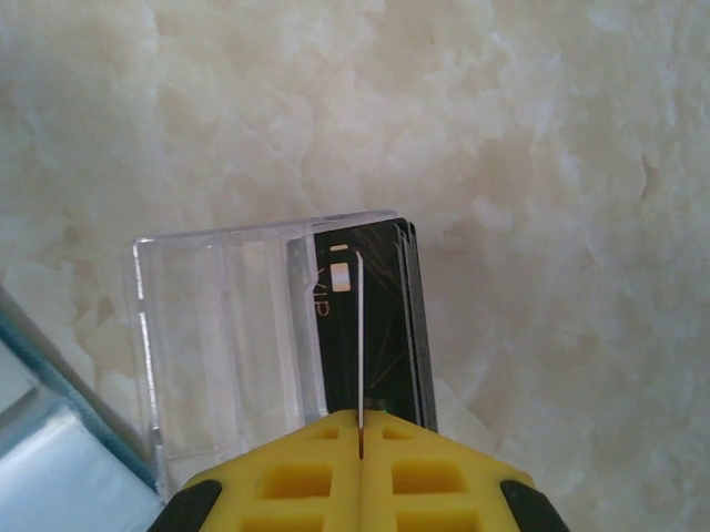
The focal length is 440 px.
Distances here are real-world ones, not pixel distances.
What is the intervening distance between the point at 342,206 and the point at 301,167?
2.8 cm

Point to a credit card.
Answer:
[359,333]

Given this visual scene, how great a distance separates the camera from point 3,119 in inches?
7.72

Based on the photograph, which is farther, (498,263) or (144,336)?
(498,263)

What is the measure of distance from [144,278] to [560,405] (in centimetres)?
23.3

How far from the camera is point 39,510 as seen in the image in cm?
19.1

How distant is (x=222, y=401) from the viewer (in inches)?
8.34

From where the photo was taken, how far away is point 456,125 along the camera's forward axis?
23.7cm

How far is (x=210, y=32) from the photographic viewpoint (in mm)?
213

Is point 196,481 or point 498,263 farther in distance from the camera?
point 498,263

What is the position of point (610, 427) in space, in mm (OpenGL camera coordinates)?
(150, -92, -253)

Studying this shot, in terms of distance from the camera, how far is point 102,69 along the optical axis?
0.670ft

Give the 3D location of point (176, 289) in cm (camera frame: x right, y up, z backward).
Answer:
(-8.6, -0.9, -20.9)

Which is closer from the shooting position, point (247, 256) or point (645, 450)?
point (247, 256)

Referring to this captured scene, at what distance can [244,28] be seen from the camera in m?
0.22

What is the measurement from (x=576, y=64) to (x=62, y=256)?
0.29 meters

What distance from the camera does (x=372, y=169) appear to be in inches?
8.98

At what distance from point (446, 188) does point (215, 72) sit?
13.1 cm
